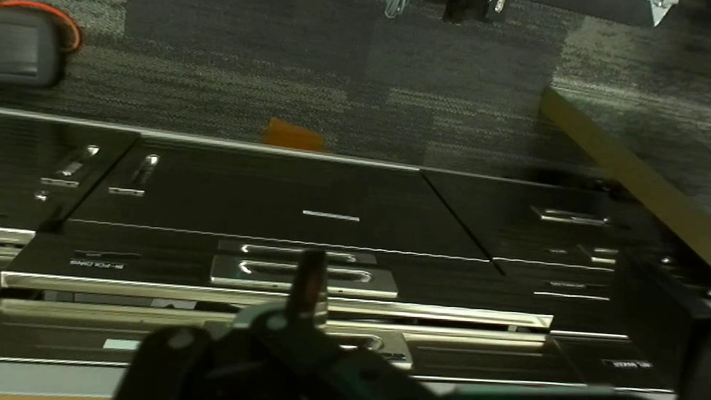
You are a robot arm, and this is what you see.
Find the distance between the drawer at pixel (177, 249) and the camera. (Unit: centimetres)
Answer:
64.1 cm, roughly.
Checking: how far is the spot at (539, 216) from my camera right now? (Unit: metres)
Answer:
0.988 m or so.
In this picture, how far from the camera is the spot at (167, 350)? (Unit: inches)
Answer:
4.1 in.
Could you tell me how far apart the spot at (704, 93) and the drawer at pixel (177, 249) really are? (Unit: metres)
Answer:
Estimated: 1.376 m.
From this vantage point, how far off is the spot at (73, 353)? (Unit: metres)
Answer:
Approximately 0.457 m.
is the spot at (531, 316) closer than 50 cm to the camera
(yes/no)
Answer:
No.
